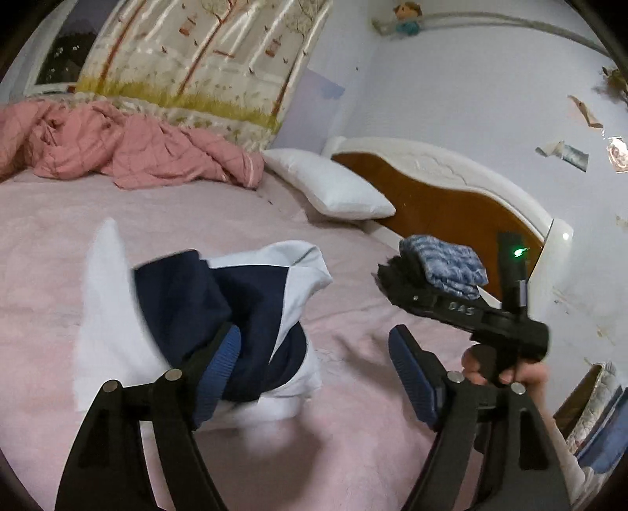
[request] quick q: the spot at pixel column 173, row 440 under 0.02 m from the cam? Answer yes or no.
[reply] no
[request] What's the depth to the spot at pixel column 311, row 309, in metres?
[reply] It's roughly 0.413 m from the lens.
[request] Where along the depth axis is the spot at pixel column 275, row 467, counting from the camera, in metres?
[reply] It's about 0.148 m away.
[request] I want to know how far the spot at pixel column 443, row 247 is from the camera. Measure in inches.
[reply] 23.2 in.
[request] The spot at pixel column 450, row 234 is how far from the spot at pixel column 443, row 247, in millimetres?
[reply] Estimated: 367 mm.
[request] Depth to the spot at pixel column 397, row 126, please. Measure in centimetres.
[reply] 115.2 cm or so.
